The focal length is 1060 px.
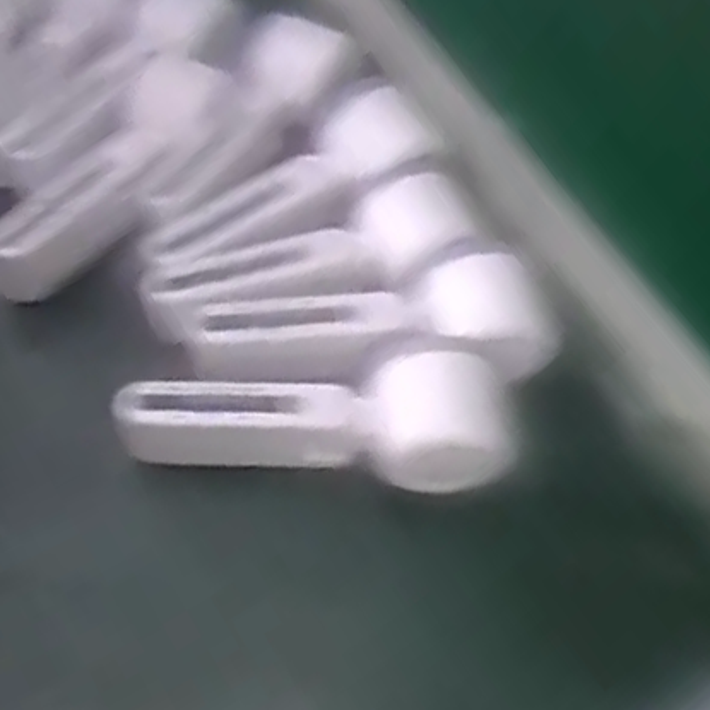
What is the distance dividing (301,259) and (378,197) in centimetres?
4.9

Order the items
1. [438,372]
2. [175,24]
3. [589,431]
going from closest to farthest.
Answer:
[438,372] → [589,431] → [175,24]

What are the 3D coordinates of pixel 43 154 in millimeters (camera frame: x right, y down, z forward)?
(-156, -100, 526)

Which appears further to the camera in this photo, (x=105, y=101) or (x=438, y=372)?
(x=105, y=101)

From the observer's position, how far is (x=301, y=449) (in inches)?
18.78

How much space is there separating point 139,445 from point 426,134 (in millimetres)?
211

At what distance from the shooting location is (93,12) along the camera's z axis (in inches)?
21.89

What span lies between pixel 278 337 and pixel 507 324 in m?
0.11

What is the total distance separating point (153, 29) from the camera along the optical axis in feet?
1.85

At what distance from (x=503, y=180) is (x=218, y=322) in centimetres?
19.1

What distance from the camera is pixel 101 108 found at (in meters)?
0.53

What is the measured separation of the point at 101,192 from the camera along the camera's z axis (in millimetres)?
501

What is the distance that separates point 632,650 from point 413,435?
26.6cm

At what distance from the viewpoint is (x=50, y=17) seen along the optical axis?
548mm

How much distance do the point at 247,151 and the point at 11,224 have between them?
0.392ft

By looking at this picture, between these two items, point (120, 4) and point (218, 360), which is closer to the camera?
point (218, 360)

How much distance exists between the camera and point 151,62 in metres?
0.54

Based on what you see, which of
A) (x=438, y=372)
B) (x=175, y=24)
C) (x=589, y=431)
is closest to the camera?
(x=438, y=372)

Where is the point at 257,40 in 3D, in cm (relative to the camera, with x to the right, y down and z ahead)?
(-5.1, -16.4, 54.5)

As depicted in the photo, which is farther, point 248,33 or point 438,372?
point 248,33

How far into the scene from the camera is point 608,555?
0.63 metres

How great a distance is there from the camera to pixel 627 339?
1.902 ft

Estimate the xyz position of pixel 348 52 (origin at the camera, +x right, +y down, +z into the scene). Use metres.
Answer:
(-0.003, -0.157, 0.543)
